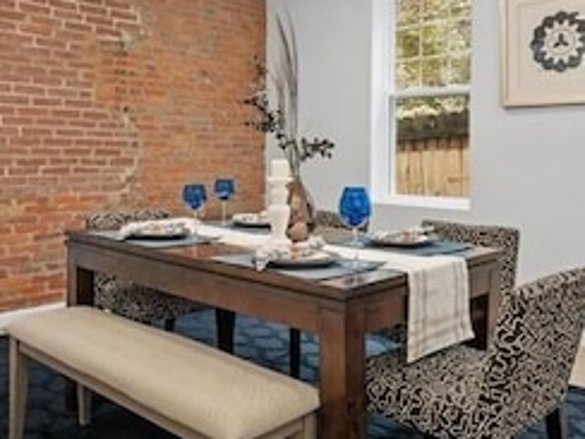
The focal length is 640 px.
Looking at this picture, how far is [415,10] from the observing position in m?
4.57

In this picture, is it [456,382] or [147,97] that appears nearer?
[456,382]

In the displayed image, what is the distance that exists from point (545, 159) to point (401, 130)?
1210mm

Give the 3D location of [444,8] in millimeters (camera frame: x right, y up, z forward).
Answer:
(1076, 1515, 4397)

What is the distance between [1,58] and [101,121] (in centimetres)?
78

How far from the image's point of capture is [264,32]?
17.7 feet

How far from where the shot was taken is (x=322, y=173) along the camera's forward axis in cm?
513

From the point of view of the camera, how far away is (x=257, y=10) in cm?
532

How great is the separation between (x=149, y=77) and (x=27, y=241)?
1.44 metres

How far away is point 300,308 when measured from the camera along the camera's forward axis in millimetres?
1791

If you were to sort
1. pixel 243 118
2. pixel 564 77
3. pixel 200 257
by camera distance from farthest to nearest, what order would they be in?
pixel 243 118, pixel 564 77, pixel 200 257

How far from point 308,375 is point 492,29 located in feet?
7.95

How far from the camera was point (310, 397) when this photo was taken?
5.79 feet

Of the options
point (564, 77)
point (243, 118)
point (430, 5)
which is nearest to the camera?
point (564, 77)

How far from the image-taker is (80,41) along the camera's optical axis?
4.18m

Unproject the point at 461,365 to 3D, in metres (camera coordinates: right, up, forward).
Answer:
(0.50, -0.42, 1.96)

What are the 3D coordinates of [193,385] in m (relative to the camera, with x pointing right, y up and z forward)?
(-0.27, -0.44, 1.77)

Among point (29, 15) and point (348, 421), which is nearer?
point (348, 421)

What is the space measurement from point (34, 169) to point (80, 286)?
158cm

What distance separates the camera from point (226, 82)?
515 centimetres

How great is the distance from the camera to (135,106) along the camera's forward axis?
15.0 feet

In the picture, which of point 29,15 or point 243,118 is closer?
point 29,15

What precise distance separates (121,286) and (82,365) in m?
1.03
